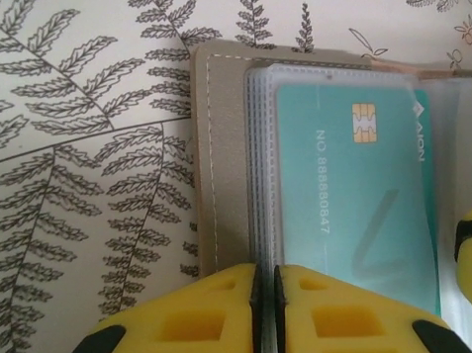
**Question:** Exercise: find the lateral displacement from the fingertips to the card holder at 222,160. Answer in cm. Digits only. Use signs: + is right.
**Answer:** -1

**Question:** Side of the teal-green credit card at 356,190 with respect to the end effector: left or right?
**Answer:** right

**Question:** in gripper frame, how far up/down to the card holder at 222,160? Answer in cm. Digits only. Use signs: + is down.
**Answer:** -3

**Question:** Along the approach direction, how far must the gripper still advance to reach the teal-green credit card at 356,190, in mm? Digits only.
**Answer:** 20

